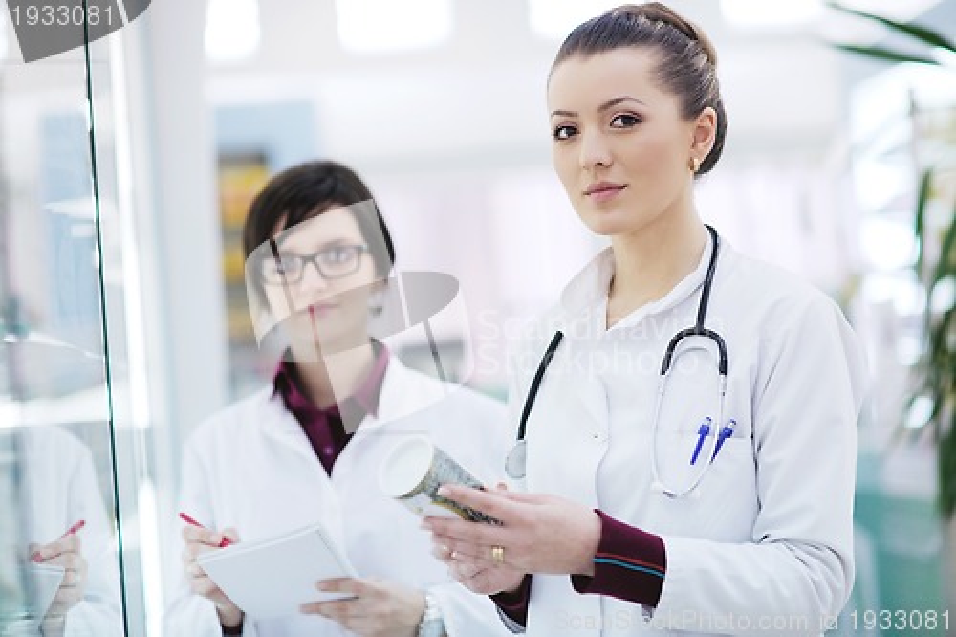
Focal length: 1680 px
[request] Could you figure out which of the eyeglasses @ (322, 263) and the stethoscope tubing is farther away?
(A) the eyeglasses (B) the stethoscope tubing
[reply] A
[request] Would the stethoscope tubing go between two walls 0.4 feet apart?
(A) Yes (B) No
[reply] B
